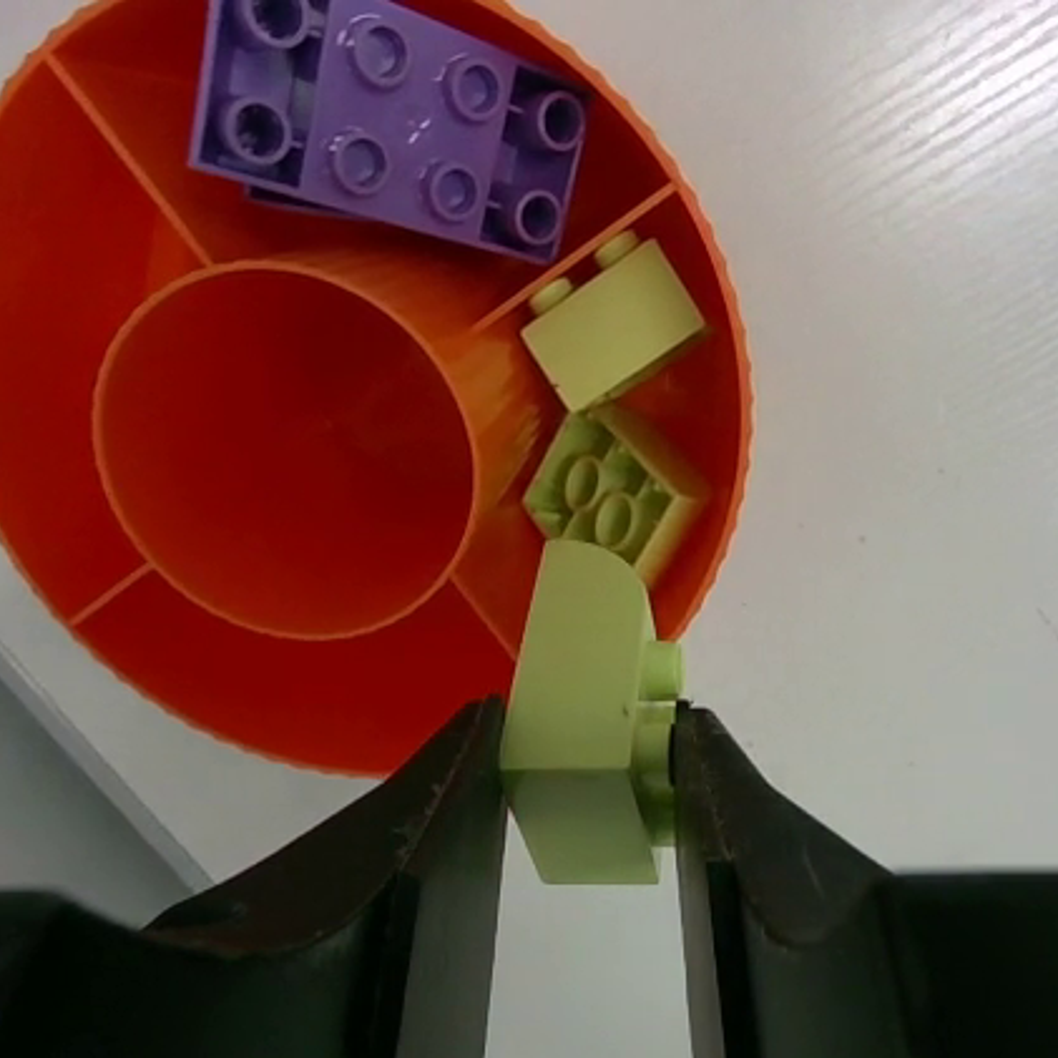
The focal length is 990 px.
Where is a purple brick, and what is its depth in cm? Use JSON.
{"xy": [355, 106], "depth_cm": 15.1}
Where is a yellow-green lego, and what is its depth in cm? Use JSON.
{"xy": [601, 338], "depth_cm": 18.7}
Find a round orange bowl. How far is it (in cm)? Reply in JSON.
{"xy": [255, 428], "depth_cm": 19.7}
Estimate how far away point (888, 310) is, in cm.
25.3
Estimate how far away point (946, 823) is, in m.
0.313
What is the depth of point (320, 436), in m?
0.223
